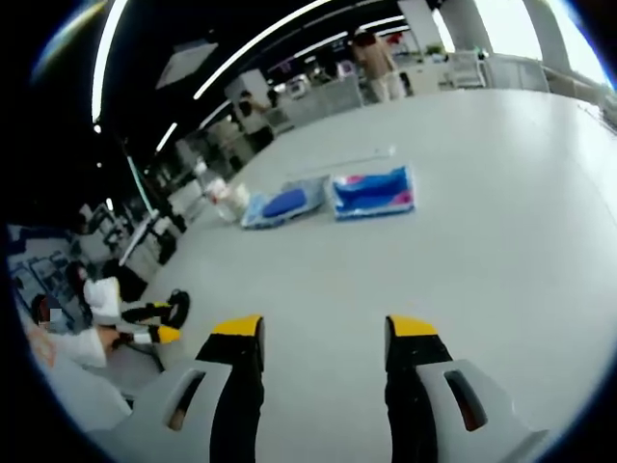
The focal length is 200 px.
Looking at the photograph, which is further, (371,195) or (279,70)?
(279,70)

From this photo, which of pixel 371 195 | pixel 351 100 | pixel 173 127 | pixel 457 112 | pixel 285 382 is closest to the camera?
pixel 285 382

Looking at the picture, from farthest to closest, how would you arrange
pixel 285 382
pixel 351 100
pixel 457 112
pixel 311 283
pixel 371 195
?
1. pixel 351 100
2. pixel 457 112
3. pixel 371 195
4. pixel 311 283
5. pixel 285 382

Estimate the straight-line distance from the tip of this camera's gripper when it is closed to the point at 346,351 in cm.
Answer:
8.4

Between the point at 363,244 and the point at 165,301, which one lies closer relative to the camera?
the point at 363,244

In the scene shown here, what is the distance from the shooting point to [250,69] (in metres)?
3.372

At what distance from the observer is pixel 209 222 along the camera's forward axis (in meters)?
0.615

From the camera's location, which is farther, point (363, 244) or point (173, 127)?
point (173, 127)

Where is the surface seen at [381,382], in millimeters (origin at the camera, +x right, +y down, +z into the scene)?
(54, 139, 136)

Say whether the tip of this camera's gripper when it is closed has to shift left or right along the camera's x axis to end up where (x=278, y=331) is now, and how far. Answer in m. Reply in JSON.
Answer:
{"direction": "left", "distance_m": 0.063}

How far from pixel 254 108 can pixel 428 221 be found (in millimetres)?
3593

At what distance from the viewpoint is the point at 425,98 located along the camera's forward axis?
646 millimetres

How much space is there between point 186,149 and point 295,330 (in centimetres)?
551.3

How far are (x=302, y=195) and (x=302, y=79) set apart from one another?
3650mm

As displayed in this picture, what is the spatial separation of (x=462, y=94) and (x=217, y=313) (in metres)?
1.057

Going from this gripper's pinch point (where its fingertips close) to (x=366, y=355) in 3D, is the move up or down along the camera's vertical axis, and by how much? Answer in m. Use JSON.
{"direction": "down", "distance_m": 0.068}

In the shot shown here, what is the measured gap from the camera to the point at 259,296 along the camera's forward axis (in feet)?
0.913

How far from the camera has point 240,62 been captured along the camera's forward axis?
320.0 cm

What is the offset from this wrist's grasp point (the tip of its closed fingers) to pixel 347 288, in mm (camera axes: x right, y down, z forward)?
(21, 19, 102)

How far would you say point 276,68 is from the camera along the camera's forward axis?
288.0cm

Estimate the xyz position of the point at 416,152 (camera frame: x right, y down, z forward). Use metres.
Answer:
(0.202, -0.151, 0.375)

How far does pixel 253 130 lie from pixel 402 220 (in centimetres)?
356.9

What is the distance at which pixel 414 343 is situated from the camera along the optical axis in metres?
0.069

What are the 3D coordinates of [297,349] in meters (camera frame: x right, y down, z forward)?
(-0.025, 0.137, 0.195)

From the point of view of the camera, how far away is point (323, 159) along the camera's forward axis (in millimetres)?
549

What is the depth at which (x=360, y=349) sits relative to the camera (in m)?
0.169
